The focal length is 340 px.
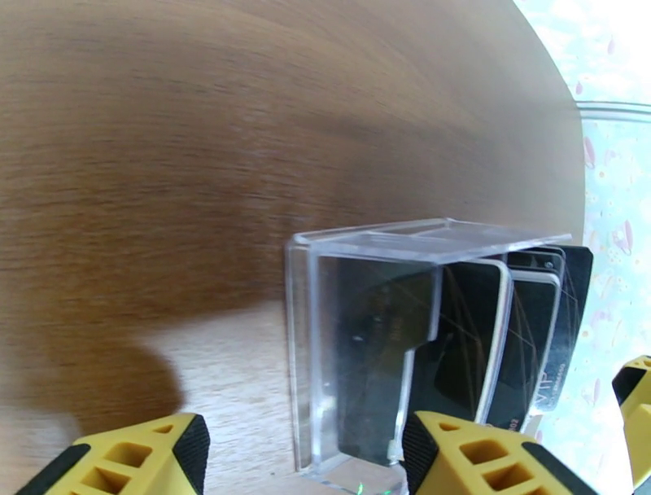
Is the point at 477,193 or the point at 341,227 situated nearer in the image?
the point at 341,227

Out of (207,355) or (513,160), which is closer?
(207,355)

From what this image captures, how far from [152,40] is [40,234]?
6.1cm

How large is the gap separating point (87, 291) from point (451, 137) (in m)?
0.168

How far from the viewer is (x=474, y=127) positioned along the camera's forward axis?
0.169 meters

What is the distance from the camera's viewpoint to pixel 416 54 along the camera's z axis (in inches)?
5.28

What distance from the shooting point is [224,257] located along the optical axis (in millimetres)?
98

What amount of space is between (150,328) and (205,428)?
0.109 ft

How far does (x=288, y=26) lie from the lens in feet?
0.319

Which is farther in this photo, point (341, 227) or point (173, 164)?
point (341, 227)

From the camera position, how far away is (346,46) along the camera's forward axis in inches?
4.40

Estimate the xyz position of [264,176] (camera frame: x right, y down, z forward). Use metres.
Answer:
(-0.014, -0.024, 0.102)

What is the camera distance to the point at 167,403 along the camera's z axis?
0.092 m

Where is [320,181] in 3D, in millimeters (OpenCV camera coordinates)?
(3, -25, 114)

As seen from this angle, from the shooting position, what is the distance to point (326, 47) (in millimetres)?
107

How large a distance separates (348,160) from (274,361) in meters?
0.075

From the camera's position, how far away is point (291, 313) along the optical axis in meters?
0.114

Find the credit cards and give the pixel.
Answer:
[489,343]
